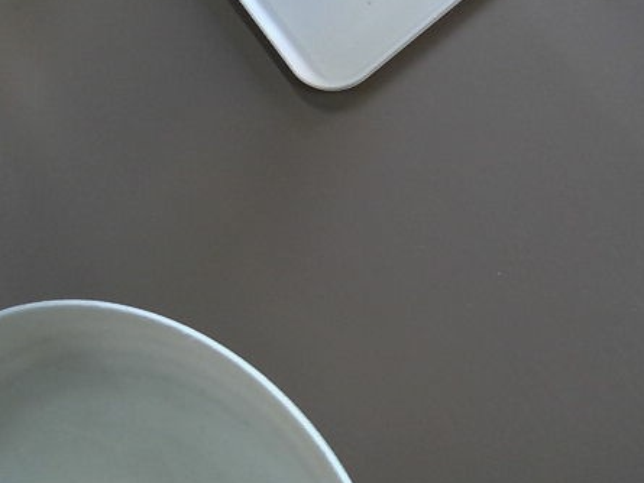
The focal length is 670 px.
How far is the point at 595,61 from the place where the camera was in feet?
1.29

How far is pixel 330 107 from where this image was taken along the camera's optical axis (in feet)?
1.44

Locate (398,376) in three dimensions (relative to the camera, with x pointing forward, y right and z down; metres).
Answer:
(0.401, 0.046, 0.082)

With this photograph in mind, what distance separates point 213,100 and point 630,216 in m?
0.28

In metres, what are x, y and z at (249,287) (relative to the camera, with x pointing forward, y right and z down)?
(0.438, -0.047, 0.030)

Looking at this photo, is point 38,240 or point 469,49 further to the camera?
point 38,240

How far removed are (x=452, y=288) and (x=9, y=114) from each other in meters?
0.36

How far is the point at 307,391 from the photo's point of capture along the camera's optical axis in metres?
0.42

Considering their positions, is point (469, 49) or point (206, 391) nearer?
point (206, 391)

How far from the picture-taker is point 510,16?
0.41 metres

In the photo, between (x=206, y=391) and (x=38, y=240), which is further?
(x=38, y=240)

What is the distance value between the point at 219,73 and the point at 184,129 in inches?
1.80

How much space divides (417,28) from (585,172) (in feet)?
0.45

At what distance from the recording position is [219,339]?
0.44m

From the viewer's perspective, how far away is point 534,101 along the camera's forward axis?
401mm

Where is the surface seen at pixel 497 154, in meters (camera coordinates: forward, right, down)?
(0.403, 0.106, -0.053)

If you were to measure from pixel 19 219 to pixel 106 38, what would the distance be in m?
0.15

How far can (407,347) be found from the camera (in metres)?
0.40

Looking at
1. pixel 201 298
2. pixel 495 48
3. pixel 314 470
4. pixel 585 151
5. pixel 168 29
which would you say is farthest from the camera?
pixel 168 29

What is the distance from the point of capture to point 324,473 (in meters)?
0.18

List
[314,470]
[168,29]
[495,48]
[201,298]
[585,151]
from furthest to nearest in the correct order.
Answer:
[168,29] → [201,298] → [495,48] → [585,151] → [314,470]

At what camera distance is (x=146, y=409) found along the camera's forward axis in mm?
201

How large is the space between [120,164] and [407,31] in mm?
219
